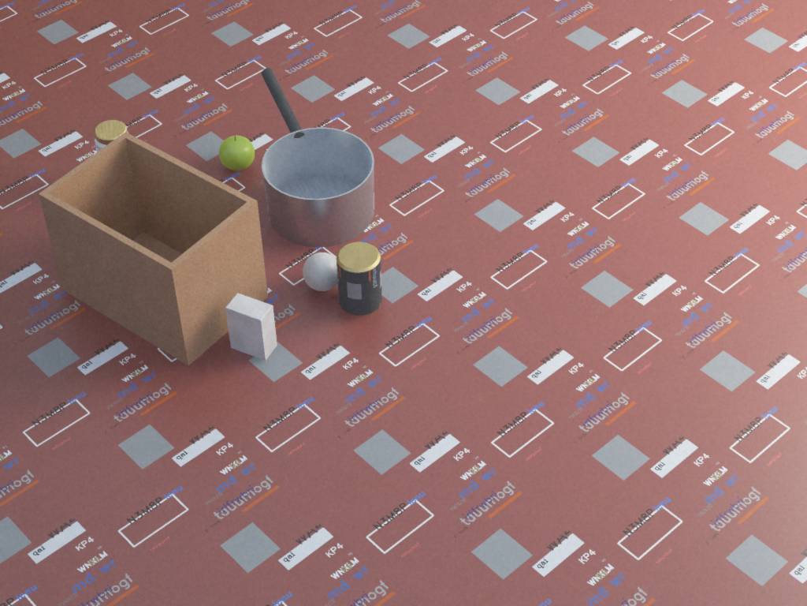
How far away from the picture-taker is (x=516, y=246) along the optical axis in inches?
103.09

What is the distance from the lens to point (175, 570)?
2.142m

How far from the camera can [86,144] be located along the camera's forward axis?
2.837 meters

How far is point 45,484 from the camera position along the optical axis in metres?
2.258

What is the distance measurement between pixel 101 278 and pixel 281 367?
335mm

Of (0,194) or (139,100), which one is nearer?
(0,194)

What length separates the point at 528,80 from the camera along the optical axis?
2963 millimetres

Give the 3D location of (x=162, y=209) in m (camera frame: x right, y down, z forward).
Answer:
(-0.420, -0.163, 2.564)

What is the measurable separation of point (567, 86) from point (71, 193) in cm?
104.4

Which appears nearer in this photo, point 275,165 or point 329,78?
point 275,165

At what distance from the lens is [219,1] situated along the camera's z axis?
317.5 centimetres

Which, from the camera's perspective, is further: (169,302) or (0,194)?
(0,194)

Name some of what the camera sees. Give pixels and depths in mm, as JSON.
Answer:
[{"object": "ball", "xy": [321, 271], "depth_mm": 2498}, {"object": "pot", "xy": [317, 177], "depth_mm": 2754}]

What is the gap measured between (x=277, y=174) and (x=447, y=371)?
543mm

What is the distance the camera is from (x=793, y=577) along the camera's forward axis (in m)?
2.120

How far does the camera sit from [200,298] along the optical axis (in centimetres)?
237.0

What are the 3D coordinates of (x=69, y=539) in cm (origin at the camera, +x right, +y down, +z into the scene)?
(-49.7, 35.1, 218.4)

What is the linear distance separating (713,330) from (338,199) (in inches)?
26.70
